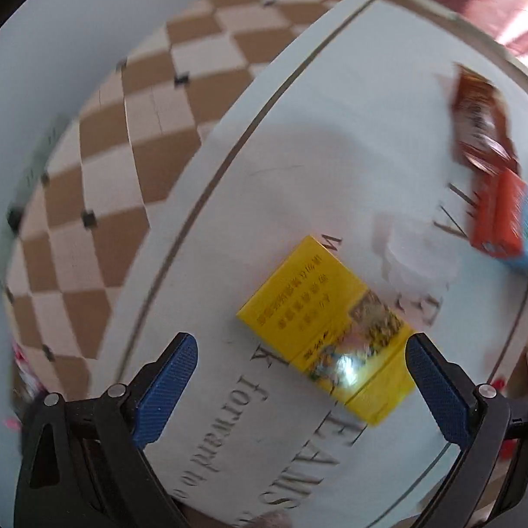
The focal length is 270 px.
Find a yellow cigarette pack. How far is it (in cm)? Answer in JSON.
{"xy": [313, 310], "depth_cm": 15.0}
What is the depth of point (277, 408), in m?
0.16
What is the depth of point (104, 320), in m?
0.16
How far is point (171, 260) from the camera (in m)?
0.17
